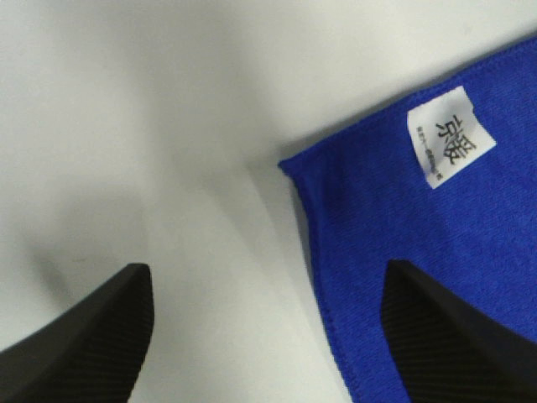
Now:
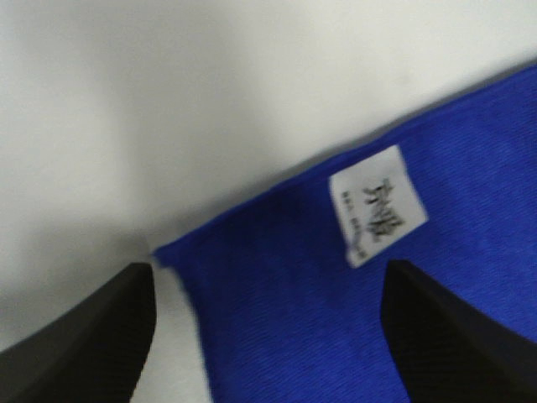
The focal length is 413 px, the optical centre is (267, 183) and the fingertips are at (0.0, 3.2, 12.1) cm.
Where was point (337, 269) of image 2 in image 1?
[414, 194]
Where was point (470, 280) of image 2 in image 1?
[527, 208]
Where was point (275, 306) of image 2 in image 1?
[363, 223]
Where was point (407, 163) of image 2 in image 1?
[473, 102]
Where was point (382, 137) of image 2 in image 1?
[451, 78]
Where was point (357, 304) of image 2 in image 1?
[430, 225]
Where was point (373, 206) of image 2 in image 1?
[445, 137]
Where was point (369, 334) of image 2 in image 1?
[441, 251]
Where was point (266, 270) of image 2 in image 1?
[356, 194]
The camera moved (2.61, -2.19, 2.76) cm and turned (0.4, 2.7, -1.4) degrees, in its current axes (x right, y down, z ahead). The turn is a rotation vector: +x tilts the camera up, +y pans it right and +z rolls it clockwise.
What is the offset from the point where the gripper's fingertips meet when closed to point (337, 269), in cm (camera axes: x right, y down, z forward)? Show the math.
Same point in image 1: (414, 194)
Lens distortion: small
Corrected for the turn = (414, 194) rotated by (-0.4, -2.7, 1.4) degrees = (392, 200)
Disparity in y = 200 - 269 = -69 px
Pixels from centre = 200 - 183 = 17 px
Depth = (focal length * move down - pixels from centre * move ahead) / disparity = (413 * (-2.19) - 17 * 2.76) / (-69) = (-904.47 - 46.92) / (-69) = -951.39 / (-69) = 13.8 cm
Right of the camera = (x - centre x) * depth / focal length = (337 - 267) * 13.8 / 413 = 2.3 cm
Down from the camera = (y - centre y) * depth / focal length = (269 - 183) * 13.8 / 413 = 2.9 cm
Offset = (right, down, depth) - fingertips = (2.3, 2.9, 13.8) - (0.0, 3.2, 12.1) = (2.3, -0.3, 1.7) cm
Would closing now pinch that exact spot? no
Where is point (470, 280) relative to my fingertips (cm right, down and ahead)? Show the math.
Same point in image 1: (527, 208)
Lens distortion: small
Corrected for the turn = (527, 208) rotated by (-0.4, -2.7, 1.4) degrees = (500, 216)
Disparity in y = 216 - 280 = -64 px
Pixels from centre = 216 - 183 = 33 px
Depth = (focal length * move down - pixels from centre * move ahead) / disparity = (413 * (-2.19) - 33 * 2.76) / (-64) = (-904.47 - 91.08) / (-64) = -995.55 / (-64) = 15.6 cm
Right of the camera = (x - centre x) * depth / focal length = (470 - 267) * 15.6 / 413 = 7.7 cm
Down from the camera = (y - centre y) * depth / focal length = (280 - 183) * 15.6 / 413 = 3.7 cm
Offset = (right, down, depth) - fingertips = (7.7, 3.7, 15.6) - (0.0, 3.2, 12.1) = (7.7, 0.5, 3.5) cm
Would closing now pinch that exact spot? no
